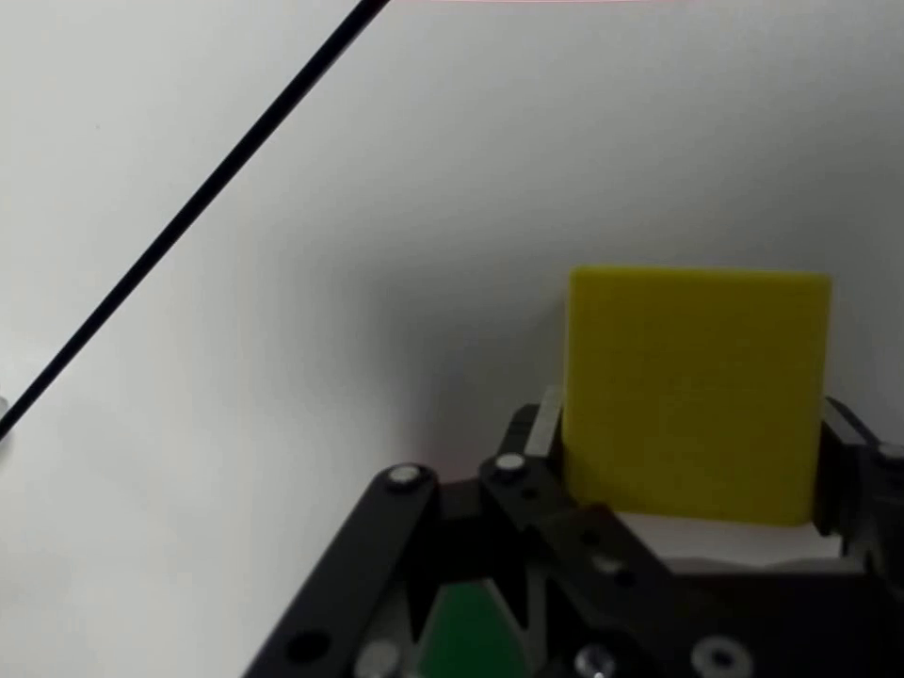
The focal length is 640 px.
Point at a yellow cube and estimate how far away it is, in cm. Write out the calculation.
Location: (696, 396)
Edge pixels: (564, 383), (824, 401)
Size in the image = √((824 - 564)² + (401 - 383)²) = 261 px
True size ≈ 5.4 cm
Depth = focal length × true size / size in the image = 640 × 5.4 / 261 = 13.2 cm
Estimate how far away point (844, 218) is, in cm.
21.9
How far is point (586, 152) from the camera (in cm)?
22.5
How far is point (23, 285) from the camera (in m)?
0.277
